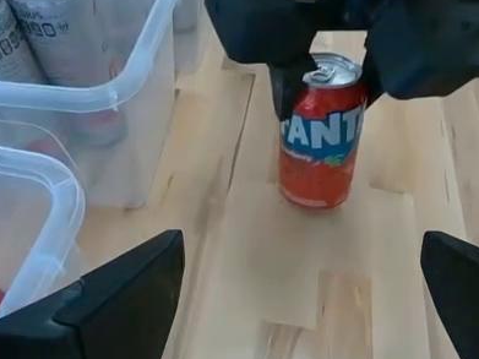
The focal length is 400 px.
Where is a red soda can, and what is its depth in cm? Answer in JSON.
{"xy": [321, 131], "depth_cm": 28.6}
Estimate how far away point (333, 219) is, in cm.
36.0
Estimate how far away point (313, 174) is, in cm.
31.7
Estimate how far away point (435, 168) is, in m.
0.41
